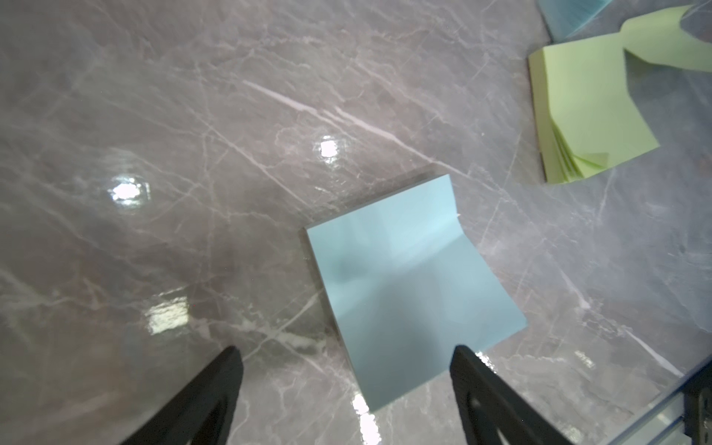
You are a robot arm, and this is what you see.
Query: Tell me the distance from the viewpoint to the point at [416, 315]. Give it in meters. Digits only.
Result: 0.110
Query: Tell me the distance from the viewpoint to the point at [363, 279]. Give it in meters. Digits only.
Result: 0.116
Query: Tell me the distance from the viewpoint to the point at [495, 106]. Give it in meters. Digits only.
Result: 0.148
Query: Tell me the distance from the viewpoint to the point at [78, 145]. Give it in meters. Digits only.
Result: 0.091
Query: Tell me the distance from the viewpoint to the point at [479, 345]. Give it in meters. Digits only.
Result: 0.106
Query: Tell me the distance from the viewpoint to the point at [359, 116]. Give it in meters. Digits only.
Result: 0.122
